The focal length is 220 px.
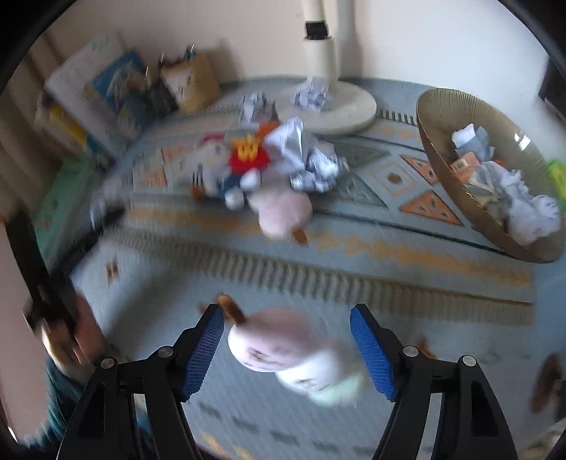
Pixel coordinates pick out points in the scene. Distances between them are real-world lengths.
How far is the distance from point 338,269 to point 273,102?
0.274 metres

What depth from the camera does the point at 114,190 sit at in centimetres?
31.7

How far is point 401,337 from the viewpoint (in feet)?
0.562

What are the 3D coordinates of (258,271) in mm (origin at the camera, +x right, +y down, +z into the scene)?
(-27, 24, 217)

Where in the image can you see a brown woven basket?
(456,106)

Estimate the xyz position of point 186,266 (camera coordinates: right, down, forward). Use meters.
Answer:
(-0.115, 0.021, 0.235)

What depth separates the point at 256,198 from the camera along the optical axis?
8.77 inches

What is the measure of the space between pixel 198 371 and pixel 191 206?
0.767 feet

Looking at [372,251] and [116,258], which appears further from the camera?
[116,258]

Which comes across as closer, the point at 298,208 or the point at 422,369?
the point at 422,369

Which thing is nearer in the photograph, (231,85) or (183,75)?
(183,75)

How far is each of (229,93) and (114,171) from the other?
289 mm

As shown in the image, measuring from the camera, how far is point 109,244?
0.282 metres

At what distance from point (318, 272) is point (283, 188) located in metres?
0.094

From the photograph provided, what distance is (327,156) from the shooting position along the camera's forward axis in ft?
0.655

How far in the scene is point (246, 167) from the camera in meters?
0.197

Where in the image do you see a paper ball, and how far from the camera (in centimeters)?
(311, 94), 24.3 centimeters

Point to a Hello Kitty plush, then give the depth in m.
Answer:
(234, 166), 0.197 m

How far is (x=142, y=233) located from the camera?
27.0 cm

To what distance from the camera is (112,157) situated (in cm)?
32.3
